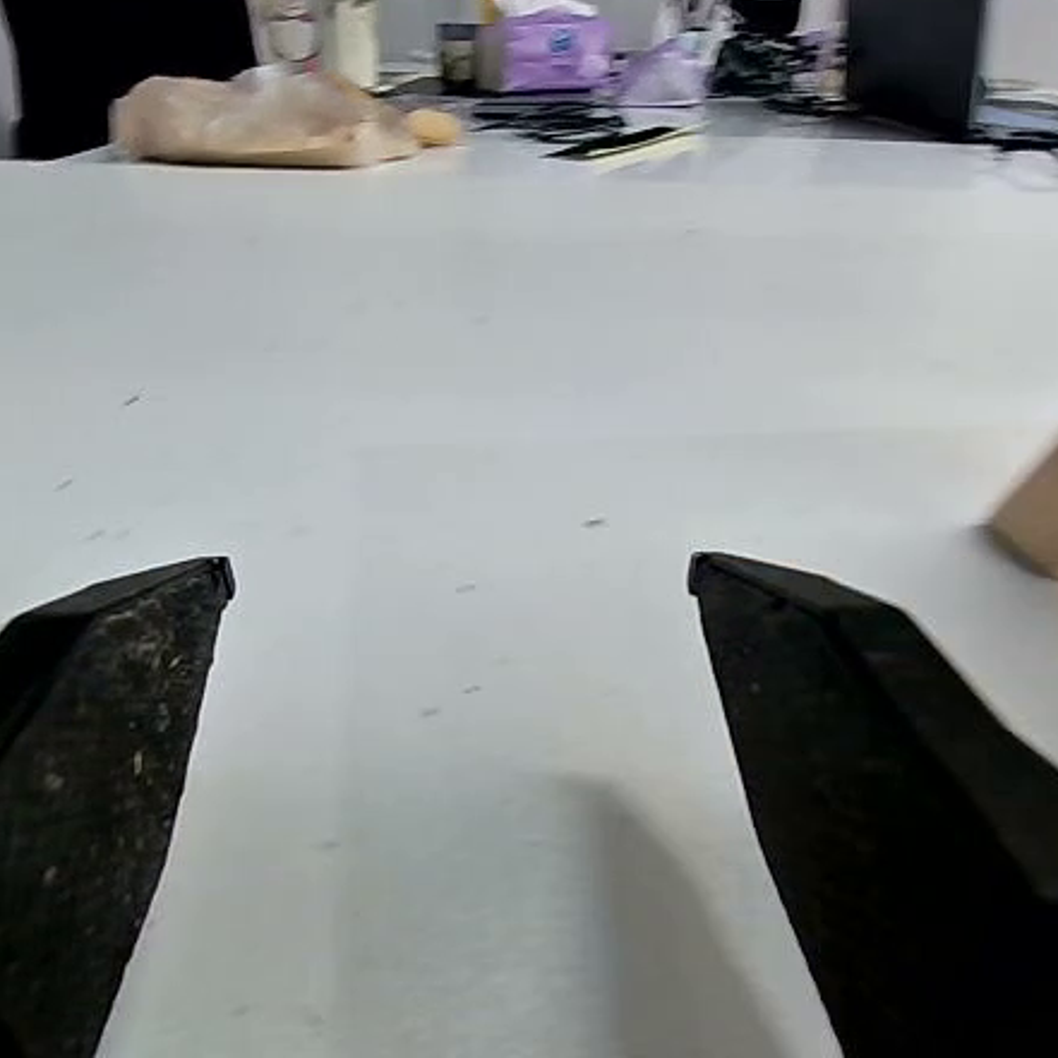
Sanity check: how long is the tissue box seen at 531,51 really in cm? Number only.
15.0
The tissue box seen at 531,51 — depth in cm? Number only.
79.7
